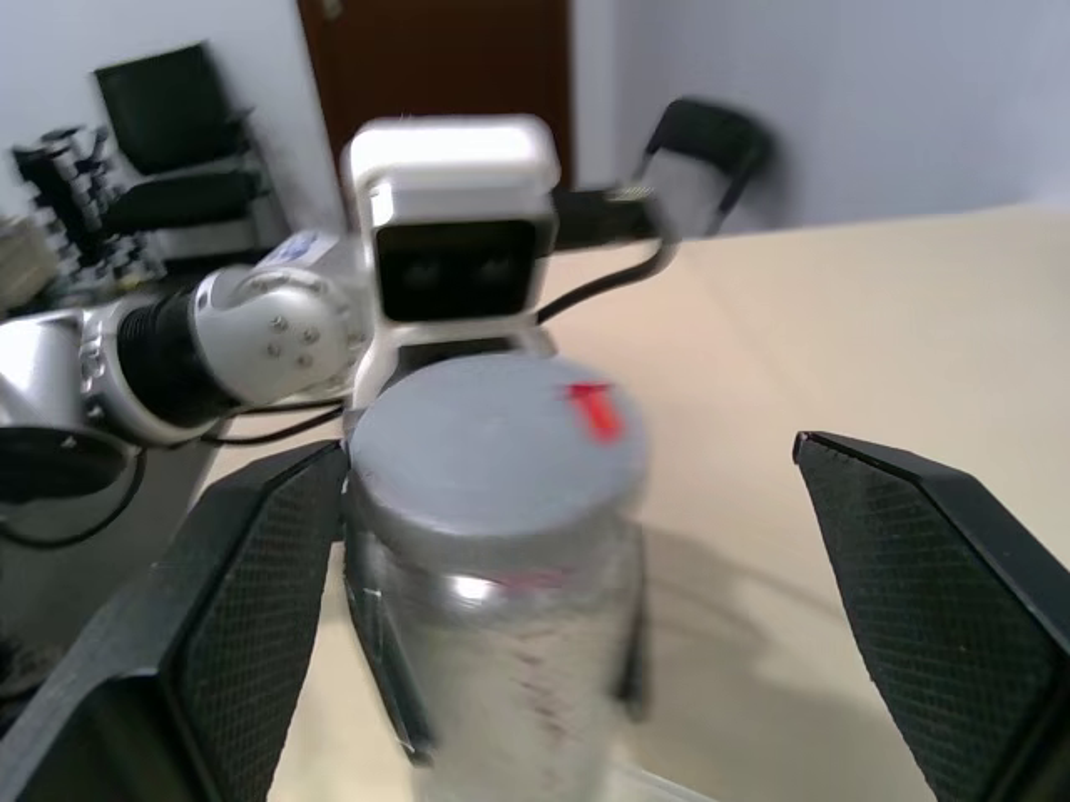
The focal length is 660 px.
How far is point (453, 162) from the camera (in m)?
0.145
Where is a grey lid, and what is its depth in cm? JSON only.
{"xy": [489, 472], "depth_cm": 9.8}
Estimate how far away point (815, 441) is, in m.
0.098
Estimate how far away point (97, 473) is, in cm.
27.1
